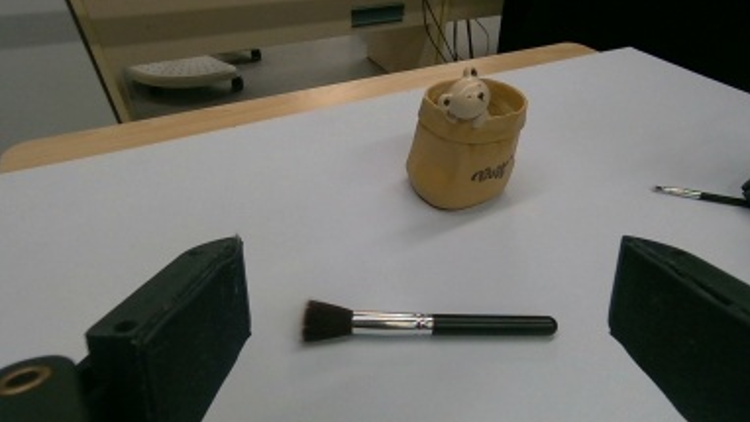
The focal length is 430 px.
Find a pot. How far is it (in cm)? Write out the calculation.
Location: (466, 144)
Opposite edges: (447, 209), (481, 78)
Size in the image = √((481 − 447)² + (209 − 78)²) = 135 px
Real size ≈ 9.8 cm
Depth = focal length × real size / size in the image = 430 × 9.8 / 135 = 31.2 cm
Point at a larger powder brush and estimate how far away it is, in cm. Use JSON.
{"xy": [430, 322], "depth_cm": 24.3}
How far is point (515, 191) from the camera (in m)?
0.357
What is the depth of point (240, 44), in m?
1.368
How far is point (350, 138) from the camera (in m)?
0.411
